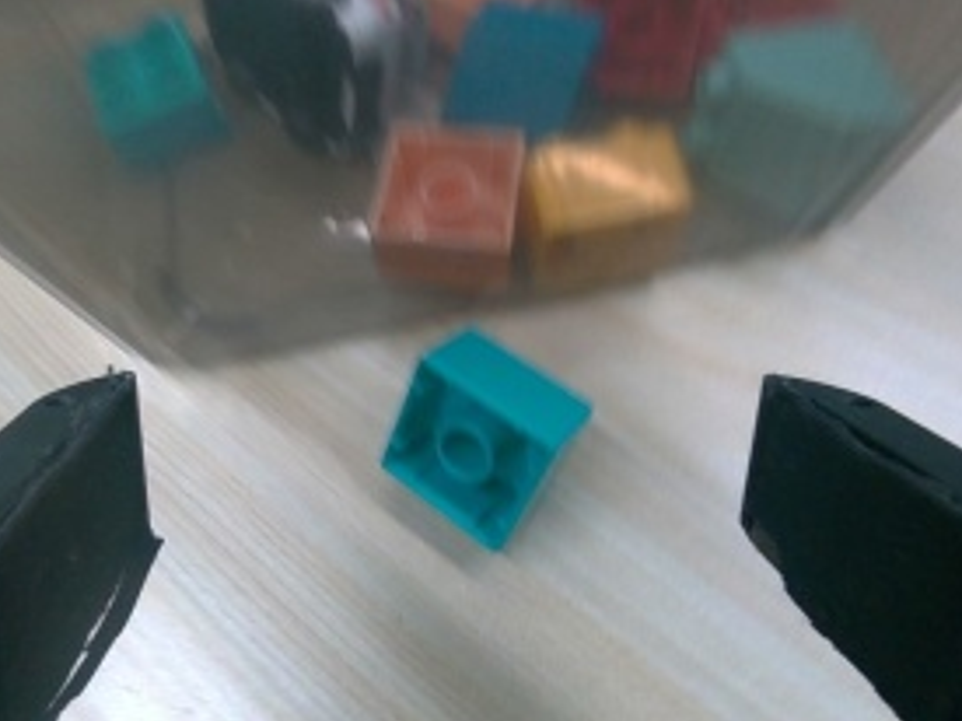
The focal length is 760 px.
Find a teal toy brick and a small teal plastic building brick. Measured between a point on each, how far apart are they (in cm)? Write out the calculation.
Teal toy brick: pixel (799, 113), depth ≈ 13.8 cm
Small teal plastic building brick: pixel (491, 421), depth ≈ 14.8 cm
Offset across the image ≈ 7.9 cm
Depth offset = 14.8 − 13.8 = 1.0 cm
Distance = √(offset across the image² + depth offset²) = √(7.9² + 1.0²) = 8.0 cm
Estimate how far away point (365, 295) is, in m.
0.170
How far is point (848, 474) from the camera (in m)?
0.078
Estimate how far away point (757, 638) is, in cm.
15.2
